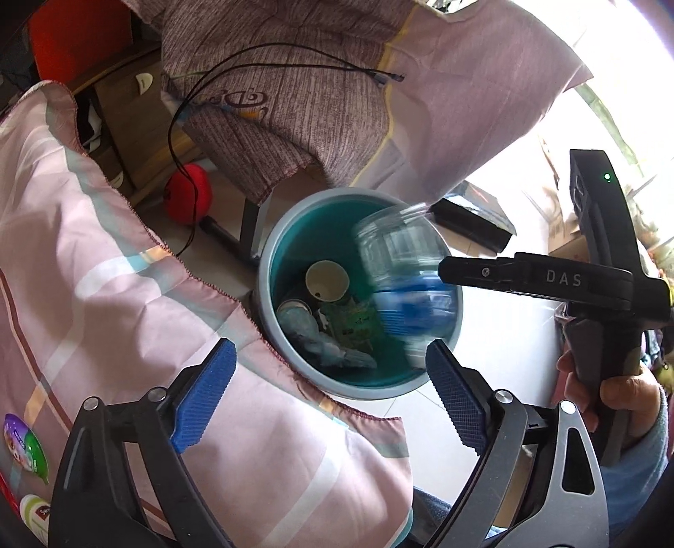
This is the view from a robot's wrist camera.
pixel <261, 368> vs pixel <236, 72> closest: pixel <261, 368>
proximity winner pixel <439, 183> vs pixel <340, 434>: pixel <340, 434>
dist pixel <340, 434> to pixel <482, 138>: 0.496 m
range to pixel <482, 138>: 0.374 m
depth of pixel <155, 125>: 0.393 m
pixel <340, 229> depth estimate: 0.354 m
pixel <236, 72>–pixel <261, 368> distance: 0.356 m
